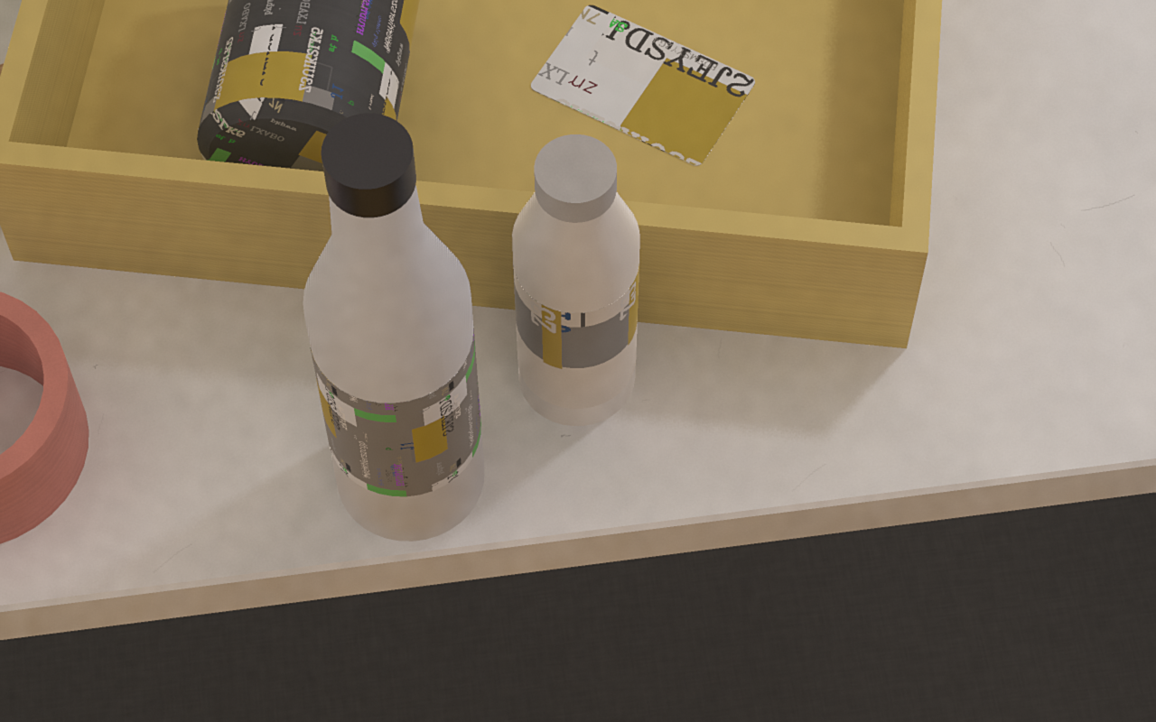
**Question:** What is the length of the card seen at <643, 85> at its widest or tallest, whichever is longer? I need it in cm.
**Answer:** about 8.5 centimeters

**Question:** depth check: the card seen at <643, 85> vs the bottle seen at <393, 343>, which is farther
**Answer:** the card

